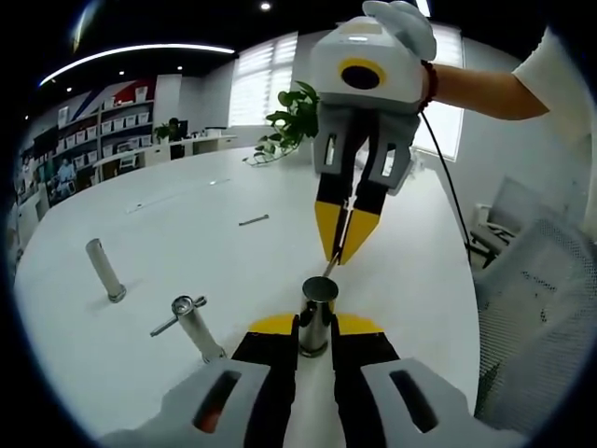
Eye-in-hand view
Q1. Where along the depth axis is point [286, 291], counting from the camera?
A1. About 178 mm.

Q2. Which has more distance from the camera: point [403, 309] or point [255, 77]?
A2. The more distant is point [255, 77].

Q3. In this picture, how far from the camera is point [147, 175]?
A3. It's about 515 mm away.

Q4. quick q: point [377, 140] farther from cam than point [481, 207]? Write 1 for yes and 0 for no.
A4. 0

Q5. If I'm looking through this camera, how far away is point [228, 266]?
A5. The camera is 197 mm from point [228, 266].

Q6. Can you measure point [481, 207] to point [403, 309]?
A6. approx 1735 mm

